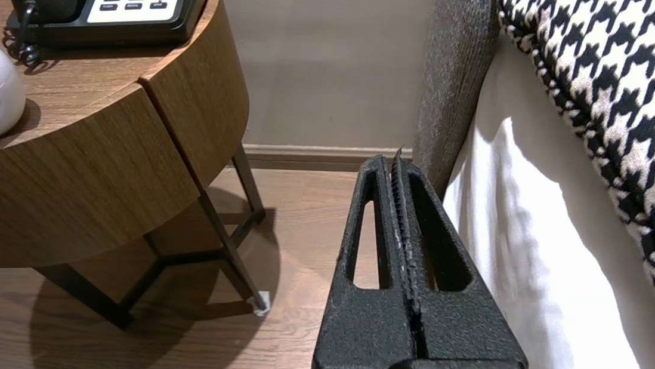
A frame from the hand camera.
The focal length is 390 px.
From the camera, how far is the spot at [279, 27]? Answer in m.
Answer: 0.657 metres
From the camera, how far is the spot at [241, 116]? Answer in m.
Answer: 0.482 metres
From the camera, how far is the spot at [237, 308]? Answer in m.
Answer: 0.830 metres
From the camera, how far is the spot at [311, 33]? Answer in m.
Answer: 0.653 metres
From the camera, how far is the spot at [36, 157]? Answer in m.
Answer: 0.305 metres
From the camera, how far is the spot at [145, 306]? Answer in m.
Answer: 0.853 metres
